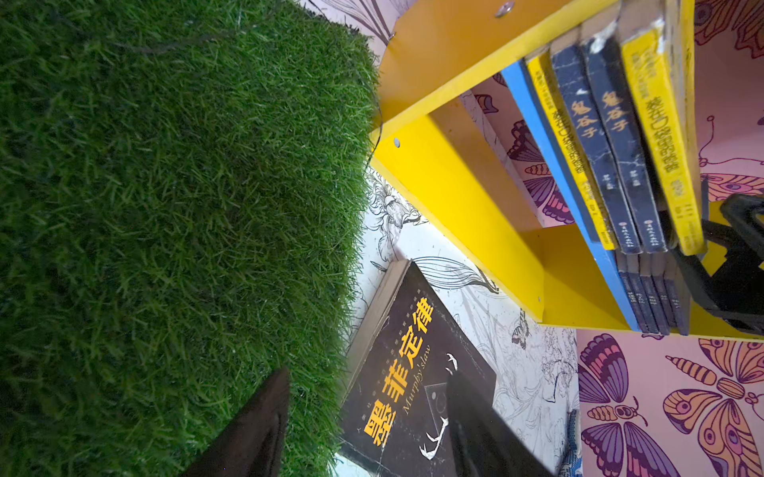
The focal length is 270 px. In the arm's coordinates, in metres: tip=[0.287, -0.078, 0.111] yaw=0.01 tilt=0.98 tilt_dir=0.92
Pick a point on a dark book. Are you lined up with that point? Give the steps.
Dark book: pixel (569, 65)
Where the gripper would land if it went straight down: (273, 358)
Offset right in the image ≈ 0.085 m
Offset up in the image ≈ 0.139 m
Image right, in the arm's axes = (cos(yaw), sin(yaw)) = (cos(0.01), sin(0.01)) = (1.000, 0.010)
Image up, in the arm's axes = (-sin(yaw), cos(yaw)) = (-0.010, 1.000)
Move = offset right × image right + offset up × image up = 0.085 × (1.000, 0.010) + 0.139 × (-0.010, 1.000) = (0.084, 0.140) m
Goal = tip + move = (0.287, -0.078) + (0.084, 0.140) = (0.371, 0.062) m
Length of the move = √(0.084² + 0.140²) = 0.163 m
Lined up (within 0.02 m)? 0.163 ≥ 0.02, so no
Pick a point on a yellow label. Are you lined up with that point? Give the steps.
Yellow label: pixel (646, 63)
Where the gripper would land if it went straight down: (273, 358)
Offset right in the image ≈ 0.091 m
Offset up in the image ≈ 0.125 m
Image right, in the arm's axes = (cos(yaw), sin(yaw)) = (cos(0.01), sin(0.01)) = (1.000, 0.010)
Image up, in the arm's axes = (-sin(yaw), cos(yaw)) = (-0.010, 1.000)
Move = offset right × image right + offset up × image up = 0.091 × (1.000, 0.010) + 0.125 × (-0.010, 1.000) = (0.090, 0.126) m
Goal = tip + move = (0.287, -0.078) + (0.090, 0.126) = (0.377, 0.048) m
Length of the move = √(0.090² + 0.126²) = 0.155 m
Lined up (within 0.02 m)? 0.155 ≥ 0.02, so no
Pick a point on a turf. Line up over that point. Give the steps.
Turf: pixel (187, 116)
Where the gripper would land if it went straight down: (273, 358)
Offset right in the image ≈ -0.056 m
Offset up in the image ≈ 0.115 m
Image right, in the arm's axes = (cos(yaw), sin(yaw)) = (cos(0.01), sin(0.01)) = (1.000, 0.010)
Image up, in the arm's axes = (-sin(yaw), cos(yaw)) = (-0.010, 1.000)
Move = offset right × image right + offset up × image up = -0.056 × (1.000, 0.010) + 0.115 × (-0.010, 1.000) = (-0.057, 0.114) m
Goal = tip + move = (0.287, -0.078) + (-0.057, 0.114) = (0.230, 0.036) m
Length of the move = √((-0.057)² + 0.114²) = 0.127 m
Lined up to begin with (within 0.02 m)? 0.127 ≥ 0.02, so no
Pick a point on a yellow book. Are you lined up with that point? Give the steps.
Yellow book: pixel (537, 60)
Where the gripper would land if it went straight down: (273, 358)
Offset right in the image ≈ 0.080 m
Offset up in the image ≈ 0.148 m
Image right, in the arm's axes = (cos(yaw), sin(yaw)) = (cos(0.01), sin(0.01)) = (1.000, 0.010)
Image up, in the arm's axes = (-sin(yaw), cos(yaw)) = (-0.010, 1.000)
Move = offset right × image right + offset up × image up = 0.080 × (1.000, 0.010) + 0.148 × (-0.010, 1.000) = (0.079, 0.149) m
Goal = tip + move = (0.287, -0.078) + (0.079, 0.149) = (0.366, 0.071) m
Length of the move = √(0.079² + 0.149²) = 0.169 m
Lined up (within 0.02 m)? 0.169 ≥ 0.02, so no
